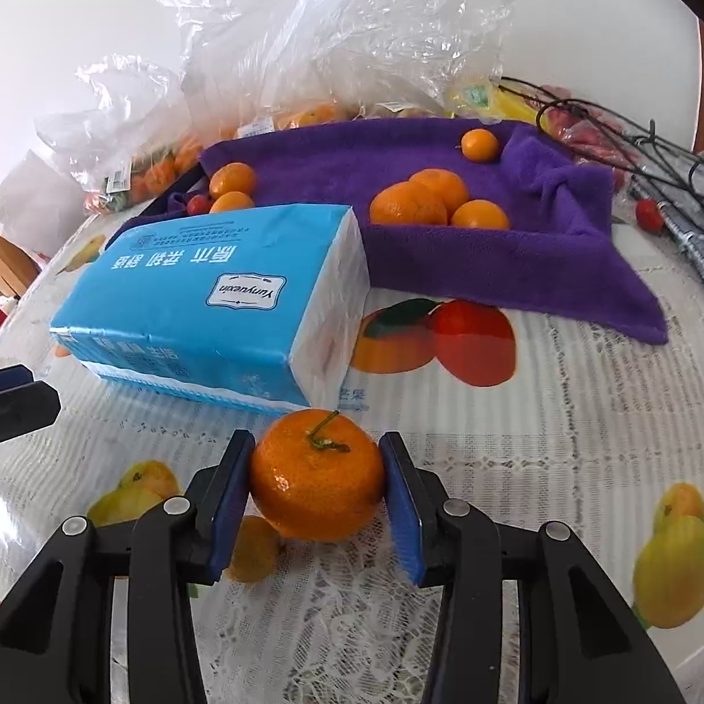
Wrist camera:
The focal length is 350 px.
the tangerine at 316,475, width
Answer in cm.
~4.1 cm
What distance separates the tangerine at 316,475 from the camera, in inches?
~3.6 in
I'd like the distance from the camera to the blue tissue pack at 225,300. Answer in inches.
~4.7 in
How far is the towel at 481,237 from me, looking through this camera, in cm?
~14.5 cm
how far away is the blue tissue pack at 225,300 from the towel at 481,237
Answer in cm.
~11.7 cm
